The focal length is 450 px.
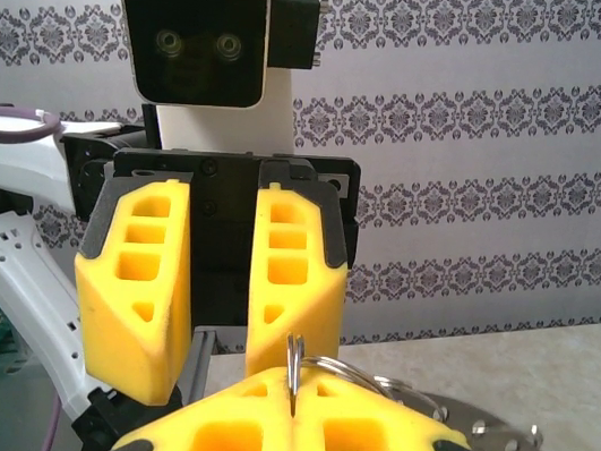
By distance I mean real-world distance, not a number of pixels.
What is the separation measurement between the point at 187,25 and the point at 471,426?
54.7 centimetres

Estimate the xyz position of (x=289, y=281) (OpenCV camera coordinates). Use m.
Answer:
(-0.003, 0.015, 0.120)

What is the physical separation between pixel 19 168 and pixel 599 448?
2.078 ft

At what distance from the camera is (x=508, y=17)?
63.0 centimetres

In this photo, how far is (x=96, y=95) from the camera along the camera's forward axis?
616 millimetres

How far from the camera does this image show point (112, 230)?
0.394 ft

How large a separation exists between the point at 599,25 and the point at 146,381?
78.7cm

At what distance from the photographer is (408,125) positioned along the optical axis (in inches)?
26.28

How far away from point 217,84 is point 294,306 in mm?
82

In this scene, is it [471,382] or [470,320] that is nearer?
[471,382]

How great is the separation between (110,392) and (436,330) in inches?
22.59

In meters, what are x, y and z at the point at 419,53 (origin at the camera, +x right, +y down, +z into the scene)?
(0.170, -0.245, 0.635)

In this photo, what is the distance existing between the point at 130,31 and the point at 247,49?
0.036 metres

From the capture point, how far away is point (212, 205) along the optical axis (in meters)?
0.163

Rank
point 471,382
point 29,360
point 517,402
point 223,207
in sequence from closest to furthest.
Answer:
point 223,207, point 517,402, point 471,382, point 29,360

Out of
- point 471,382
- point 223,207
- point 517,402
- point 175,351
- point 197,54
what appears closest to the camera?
point 175,351

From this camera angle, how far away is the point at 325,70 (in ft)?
2.074

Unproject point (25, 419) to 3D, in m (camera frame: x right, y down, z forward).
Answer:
(-0.354, 0.250, 0.562)

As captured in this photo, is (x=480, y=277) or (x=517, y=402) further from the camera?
(x=480, y=277)

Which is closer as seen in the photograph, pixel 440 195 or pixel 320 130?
pixel 320 130

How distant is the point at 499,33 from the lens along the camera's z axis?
0.636m

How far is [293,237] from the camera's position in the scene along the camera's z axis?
0.128 meters

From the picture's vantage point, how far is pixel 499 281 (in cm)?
76.9
